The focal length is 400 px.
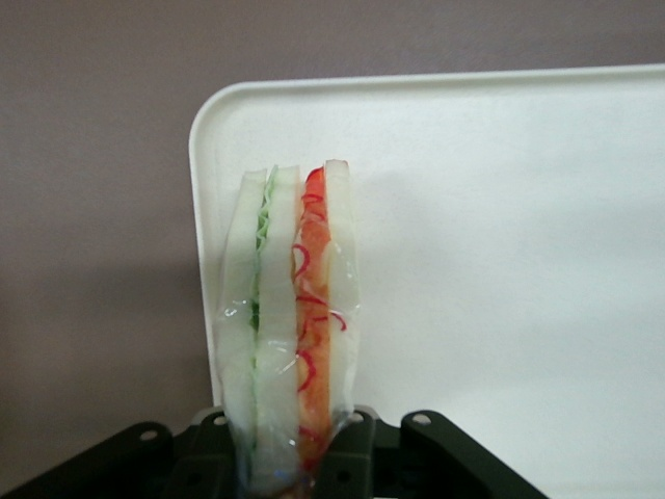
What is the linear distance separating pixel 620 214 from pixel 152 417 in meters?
0.31

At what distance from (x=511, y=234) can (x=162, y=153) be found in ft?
0.68

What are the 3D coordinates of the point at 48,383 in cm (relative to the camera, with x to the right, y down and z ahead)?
(-18.2, 8.1, 25.4)

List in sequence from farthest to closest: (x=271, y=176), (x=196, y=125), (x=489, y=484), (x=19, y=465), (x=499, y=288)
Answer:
(x=19, y=465) > (x=499, y=288) > (x=196, y=125) > (x=271, y=176) > (x=489, y=484)

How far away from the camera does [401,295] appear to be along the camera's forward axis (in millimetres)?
239

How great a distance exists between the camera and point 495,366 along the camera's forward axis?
0.25 meters

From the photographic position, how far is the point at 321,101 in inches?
8.75

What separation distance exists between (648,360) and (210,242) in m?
0.27

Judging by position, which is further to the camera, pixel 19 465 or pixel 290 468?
pixel 19 465

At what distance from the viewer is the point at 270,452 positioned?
117 mm

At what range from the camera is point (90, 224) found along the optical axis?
237 mm

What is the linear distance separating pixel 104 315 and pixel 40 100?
0.13m

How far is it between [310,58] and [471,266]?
0.15 meters

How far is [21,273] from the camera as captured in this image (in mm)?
243

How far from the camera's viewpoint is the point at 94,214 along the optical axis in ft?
0.78

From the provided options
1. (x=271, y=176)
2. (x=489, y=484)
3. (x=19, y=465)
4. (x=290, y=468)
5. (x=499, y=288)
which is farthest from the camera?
(x=19, y=465)

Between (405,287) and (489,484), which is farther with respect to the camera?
(405,287)

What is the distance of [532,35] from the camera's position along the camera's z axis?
8.50 inches

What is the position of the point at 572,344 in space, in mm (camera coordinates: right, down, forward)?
(144, 54, 243)

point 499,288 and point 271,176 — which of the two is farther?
point 499,288

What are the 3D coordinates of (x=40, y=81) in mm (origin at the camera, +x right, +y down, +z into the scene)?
(-165, -97, 224)

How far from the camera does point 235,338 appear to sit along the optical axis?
0.430 ft

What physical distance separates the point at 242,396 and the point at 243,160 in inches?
5.66
